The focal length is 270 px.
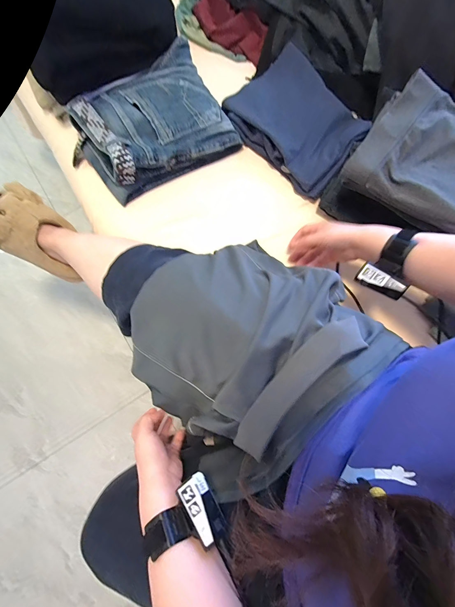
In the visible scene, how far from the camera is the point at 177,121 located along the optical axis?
572 millimetres

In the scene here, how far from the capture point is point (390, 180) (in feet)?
1.424

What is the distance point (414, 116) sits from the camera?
1.465 feet

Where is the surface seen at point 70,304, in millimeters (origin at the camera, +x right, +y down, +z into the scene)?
(-598, 2, 1017)

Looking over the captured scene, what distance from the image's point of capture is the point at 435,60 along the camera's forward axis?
1.764 ft

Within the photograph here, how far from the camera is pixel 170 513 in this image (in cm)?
32.0

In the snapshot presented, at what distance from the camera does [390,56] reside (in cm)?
57.2

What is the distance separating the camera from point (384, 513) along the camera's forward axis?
161 mm

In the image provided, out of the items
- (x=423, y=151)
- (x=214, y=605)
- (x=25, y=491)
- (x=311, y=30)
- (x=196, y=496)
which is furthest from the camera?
(x=25, y=491)

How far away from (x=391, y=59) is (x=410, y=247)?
483mm

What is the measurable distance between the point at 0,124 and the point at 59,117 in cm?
101.7

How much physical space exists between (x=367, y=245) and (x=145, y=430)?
441mm

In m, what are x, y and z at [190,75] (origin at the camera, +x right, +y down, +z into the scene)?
(-0.085, -0.529, 0.620)

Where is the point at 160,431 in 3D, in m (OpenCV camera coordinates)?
(-0.118, 0.224, 0.468)

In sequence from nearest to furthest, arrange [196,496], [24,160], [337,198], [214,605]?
1. [214,605]
2. [196,496]
3. [337,198]
4. [24,160]

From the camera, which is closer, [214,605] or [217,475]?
[214,605]

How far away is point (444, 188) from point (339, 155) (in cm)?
22.4

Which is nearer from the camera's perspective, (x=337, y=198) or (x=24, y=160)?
(x=337, y=198)

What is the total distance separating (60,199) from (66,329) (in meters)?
0.572

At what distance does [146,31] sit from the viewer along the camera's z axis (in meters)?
0.601

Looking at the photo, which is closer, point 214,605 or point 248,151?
point 214,605

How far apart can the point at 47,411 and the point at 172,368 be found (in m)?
0.762

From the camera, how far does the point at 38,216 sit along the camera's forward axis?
1.964 feet
